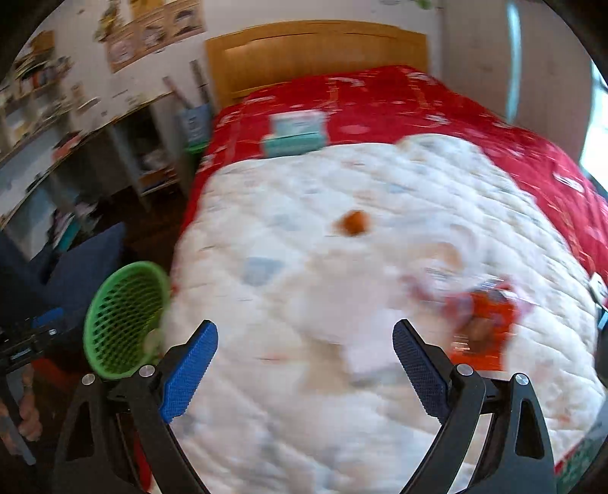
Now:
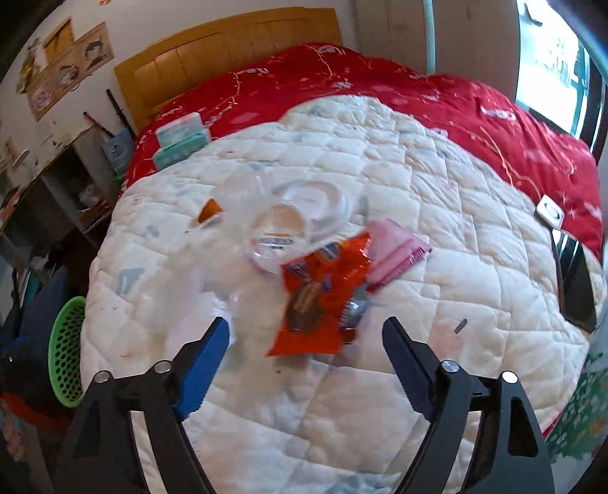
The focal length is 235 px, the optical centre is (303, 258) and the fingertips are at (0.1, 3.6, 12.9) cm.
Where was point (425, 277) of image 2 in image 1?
[531, 325]
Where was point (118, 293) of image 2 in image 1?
[246, 282]
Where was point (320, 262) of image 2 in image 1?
[486, 303]
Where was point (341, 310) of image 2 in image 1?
[500, 342]
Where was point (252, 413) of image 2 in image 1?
[419, 422]
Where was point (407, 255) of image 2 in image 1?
[525, 307]
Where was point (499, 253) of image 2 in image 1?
[566, 316]
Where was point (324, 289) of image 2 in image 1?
[495, 325]
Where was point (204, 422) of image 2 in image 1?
[373, 432]
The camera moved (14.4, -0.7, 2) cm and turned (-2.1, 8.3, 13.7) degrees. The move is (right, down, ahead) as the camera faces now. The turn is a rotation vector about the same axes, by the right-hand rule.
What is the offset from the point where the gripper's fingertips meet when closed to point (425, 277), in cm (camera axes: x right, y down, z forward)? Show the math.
Match in image 1: (531, 325)
Lens distortion: too large to triangulate
Depth by eye ≈ 18.3 cm
Right of the camera ≈ 10.6 cm
Down from the camera ≈ 1.6 cm
From the fingertips = (right, down, depth) - fingertips = (10.6, 1.6, 18.3) - (0.1, 3.6, 12.9) = (10.5, -2.0, 5.4) cm
Would closing now pinch that exact spot? no
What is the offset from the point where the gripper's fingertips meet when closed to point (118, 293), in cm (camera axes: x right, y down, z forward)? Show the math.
Match in image 1: (246, 282)
Lens distortion: too large to triangulate
Depth by eye ≈ 22.7 cm
Right of the camera ≈ -23.5 cm
Down from the camera ≈ 4.4 cm
From the fingertips = (right, down, depth) - fingertips = (-23.5, 4.4, 22.7) - (0.1, 3.6, 12.9) = (-23.6, 0.8, 9.8) cm
Would closing now pinch that exact spot? no
